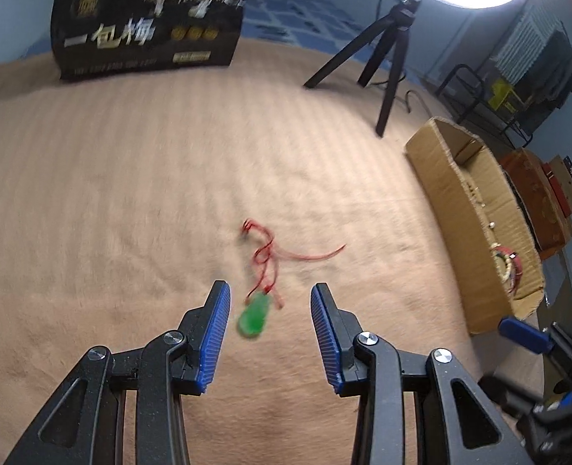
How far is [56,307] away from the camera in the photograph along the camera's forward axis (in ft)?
0.381

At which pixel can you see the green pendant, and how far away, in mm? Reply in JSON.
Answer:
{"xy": [253, 315], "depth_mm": 163}

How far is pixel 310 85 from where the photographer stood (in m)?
0.318

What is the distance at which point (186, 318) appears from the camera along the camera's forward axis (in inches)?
3.61

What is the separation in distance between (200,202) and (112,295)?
9.5 cm

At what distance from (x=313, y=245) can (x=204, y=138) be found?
13.5 centimetres

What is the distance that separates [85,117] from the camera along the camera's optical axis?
18.4cm

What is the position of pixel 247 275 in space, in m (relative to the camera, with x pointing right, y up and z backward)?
(-0.026, -0.030, -0.175)

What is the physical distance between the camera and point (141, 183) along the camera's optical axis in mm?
178

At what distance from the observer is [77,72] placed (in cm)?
18.8

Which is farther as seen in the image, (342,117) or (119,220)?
(342,117)

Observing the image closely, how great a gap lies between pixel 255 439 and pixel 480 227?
260 millimetres

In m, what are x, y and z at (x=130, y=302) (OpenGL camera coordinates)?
(-0.099, -0.046, -0.140)

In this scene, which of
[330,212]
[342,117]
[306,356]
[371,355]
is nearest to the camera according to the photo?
[371,355]

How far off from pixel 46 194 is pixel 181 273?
13.9 cm

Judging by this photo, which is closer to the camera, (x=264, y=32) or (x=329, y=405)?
(x=329, y=405)

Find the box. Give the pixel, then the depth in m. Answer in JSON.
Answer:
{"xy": [453, 210], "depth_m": 0.239}

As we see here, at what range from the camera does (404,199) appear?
268 millimetres

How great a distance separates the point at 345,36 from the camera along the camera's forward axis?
0.565 meters
